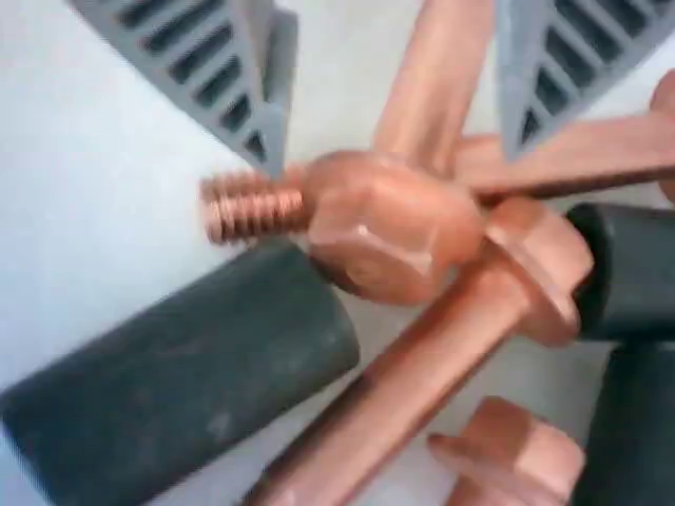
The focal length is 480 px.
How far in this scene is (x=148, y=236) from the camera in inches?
6.32

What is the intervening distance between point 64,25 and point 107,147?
4.0 centimetres

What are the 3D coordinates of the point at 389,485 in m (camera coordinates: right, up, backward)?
(0.017, -0.077, -0.158)

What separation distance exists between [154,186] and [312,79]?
0.063m

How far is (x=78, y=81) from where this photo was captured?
6.21 inches

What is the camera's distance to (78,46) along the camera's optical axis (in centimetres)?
15.5

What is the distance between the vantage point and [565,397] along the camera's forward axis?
5.61 inches

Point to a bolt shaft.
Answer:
[438, 74]

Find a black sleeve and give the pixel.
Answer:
(180, 381)

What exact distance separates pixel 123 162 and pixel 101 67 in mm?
31

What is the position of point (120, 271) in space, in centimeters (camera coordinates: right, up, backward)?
(-7.4, -0.6, -16.4)

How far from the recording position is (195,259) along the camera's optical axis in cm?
15.8

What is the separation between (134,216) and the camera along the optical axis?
0.527ft

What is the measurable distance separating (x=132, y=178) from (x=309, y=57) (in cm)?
7.1

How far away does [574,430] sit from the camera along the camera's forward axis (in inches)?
5.65

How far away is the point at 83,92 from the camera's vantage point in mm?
158
